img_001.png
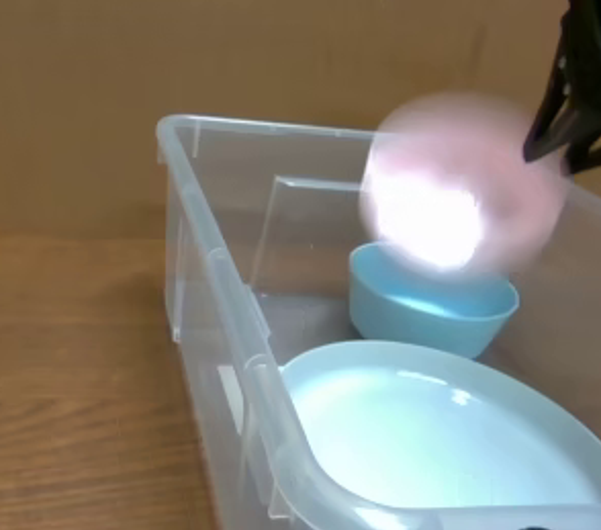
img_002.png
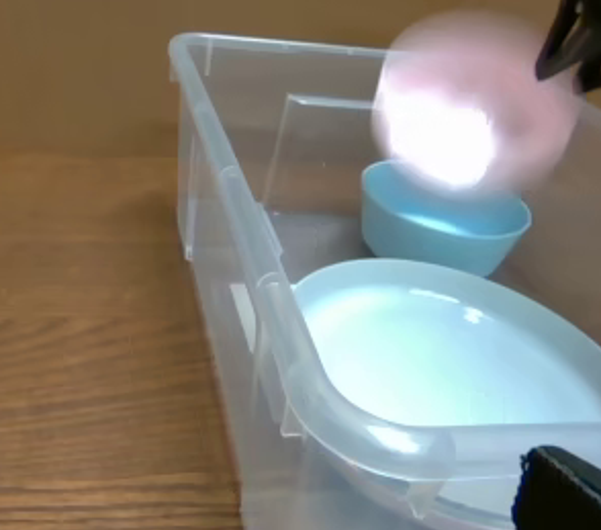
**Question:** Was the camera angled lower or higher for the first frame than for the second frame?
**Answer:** higher

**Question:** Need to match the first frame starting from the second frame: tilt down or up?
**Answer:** up

